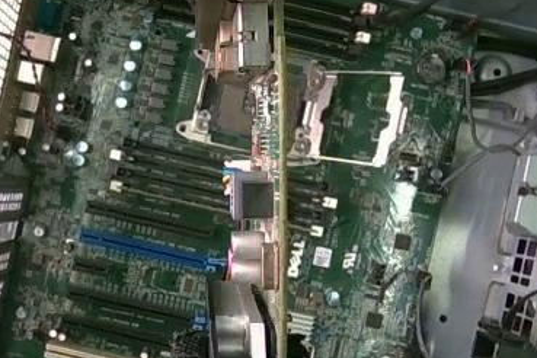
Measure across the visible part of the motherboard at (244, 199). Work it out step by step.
True size ≈ 29.6 cm
Opposite edges: (20, 161), (434, 231)
Size in the image = √((434 − 20)² + (231 − 161)²) = 420 px
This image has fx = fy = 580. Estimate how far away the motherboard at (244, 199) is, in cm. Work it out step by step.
Distance = focal length × true size ÷ size in the image = 580 × 29.6 ÷ 420 = 40.9 cm
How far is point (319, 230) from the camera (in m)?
0.38
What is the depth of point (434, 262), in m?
0.42
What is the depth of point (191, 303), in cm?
40.1
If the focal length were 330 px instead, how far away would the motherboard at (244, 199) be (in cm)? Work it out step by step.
Distance = focal length × true size ÷ size in the image = 330 × 29.6 ÷ 420 = 23.3 cm
